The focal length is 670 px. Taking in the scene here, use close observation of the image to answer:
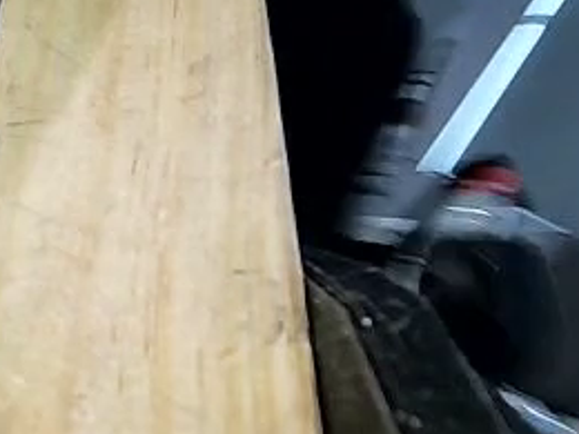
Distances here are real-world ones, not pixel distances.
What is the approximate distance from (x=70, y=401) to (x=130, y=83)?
1.62 inches

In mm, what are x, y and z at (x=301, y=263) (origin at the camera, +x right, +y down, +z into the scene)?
(1, 6, 82)

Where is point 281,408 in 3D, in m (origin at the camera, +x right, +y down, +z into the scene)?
(-0.001, 0.020, 0.072)

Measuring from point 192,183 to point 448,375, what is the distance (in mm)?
36

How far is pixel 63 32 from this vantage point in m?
0.087

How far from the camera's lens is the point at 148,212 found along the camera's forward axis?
0.262 feet

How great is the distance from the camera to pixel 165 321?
0.244 feet

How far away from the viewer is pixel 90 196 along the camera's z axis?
7.9 centimetres

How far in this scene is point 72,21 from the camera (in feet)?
0.288

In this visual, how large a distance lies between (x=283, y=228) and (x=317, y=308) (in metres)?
0.010

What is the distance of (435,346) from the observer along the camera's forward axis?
71 millimetres

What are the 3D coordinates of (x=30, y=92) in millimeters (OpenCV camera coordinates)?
(-33, -16, 83)

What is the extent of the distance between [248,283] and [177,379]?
1.4 cm

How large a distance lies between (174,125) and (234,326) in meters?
0.027

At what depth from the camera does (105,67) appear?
0.282 ft

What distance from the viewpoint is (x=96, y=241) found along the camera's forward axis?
7.7 cm

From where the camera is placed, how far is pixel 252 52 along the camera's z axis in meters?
0.090
